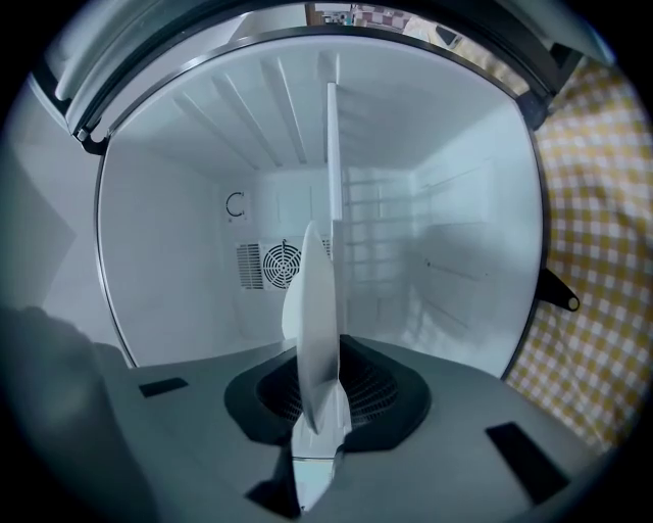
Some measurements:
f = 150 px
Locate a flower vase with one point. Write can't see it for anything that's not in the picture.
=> can't see it
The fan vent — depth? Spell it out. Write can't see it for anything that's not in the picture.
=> twenty-seven centimetres
